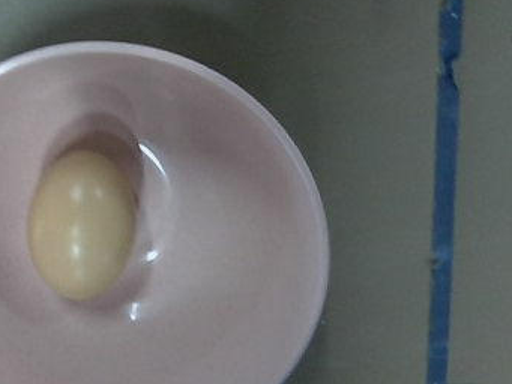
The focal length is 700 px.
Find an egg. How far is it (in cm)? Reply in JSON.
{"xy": [83, 203], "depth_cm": 25.9}
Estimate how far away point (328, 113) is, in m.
0.297
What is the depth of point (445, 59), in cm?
29.4
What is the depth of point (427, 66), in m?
0.294
